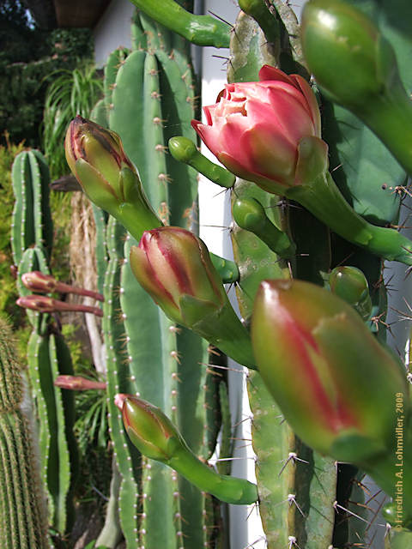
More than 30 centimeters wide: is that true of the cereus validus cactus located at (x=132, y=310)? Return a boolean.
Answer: false
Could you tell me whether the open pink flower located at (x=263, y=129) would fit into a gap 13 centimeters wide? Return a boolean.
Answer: true
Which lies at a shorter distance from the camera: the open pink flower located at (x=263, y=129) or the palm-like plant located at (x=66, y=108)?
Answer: the open pink flower
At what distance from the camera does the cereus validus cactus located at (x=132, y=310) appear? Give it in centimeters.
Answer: 112.0 centimeters
